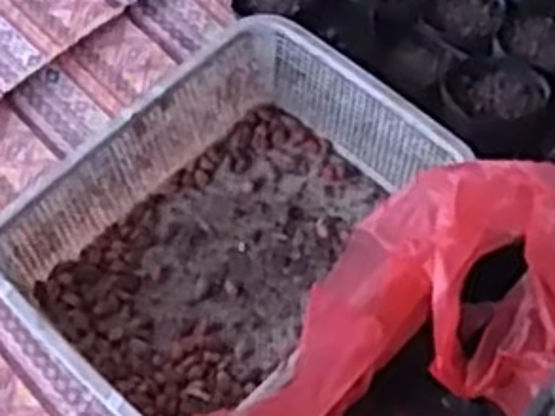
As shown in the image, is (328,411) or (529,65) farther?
(529,65)

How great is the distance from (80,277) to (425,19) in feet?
1.038

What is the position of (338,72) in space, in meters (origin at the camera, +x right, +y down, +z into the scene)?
(0.043, -0.096, 0.801)

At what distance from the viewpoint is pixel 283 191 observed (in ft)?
2.748

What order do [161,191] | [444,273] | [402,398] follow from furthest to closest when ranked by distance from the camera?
1. [161,191]
2. [402,398]
3. [444,273]

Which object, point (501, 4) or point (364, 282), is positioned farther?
point (501, 4)

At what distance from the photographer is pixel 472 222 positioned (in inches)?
25.95

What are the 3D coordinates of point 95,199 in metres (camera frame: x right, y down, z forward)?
(-0.130, -0.006, 0.803)

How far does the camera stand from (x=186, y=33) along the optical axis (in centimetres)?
93.1

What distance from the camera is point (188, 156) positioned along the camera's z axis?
84.6 centimetres

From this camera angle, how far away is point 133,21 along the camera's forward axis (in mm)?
938

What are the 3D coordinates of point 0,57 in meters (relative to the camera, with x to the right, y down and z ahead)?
(-0.228, -0.124, 0.917)

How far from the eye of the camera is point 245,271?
803 millimetres

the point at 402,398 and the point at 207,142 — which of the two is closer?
the point at 402,398

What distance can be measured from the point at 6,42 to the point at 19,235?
235mm

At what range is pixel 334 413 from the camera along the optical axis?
681mm

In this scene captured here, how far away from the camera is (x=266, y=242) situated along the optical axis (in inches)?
32.02

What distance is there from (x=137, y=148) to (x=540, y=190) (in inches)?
11.65

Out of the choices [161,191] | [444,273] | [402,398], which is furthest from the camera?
[161,191]

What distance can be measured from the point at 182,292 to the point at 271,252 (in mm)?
70

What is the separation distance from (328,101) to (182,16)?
0.184 m

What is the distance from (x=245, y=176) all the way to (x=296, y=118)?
64mm

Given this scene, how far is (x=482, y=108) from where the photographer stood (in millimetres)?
792
